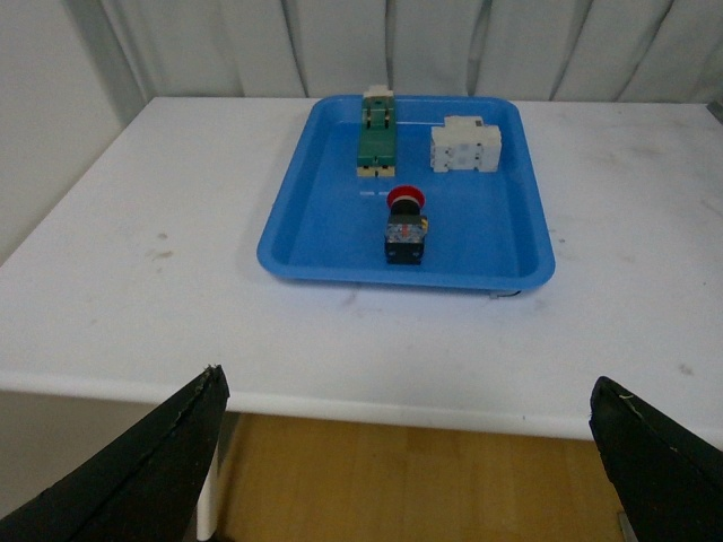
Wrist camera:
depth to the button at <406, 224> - 42.1 cm.
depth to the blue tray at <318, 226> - 47.2 cm.
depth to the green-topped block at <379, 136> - 52.9 cm.
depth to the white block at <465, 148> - 50.2 cm.
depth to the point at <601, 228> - 45.4 cm.
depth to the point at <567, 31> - 54.0 cm.
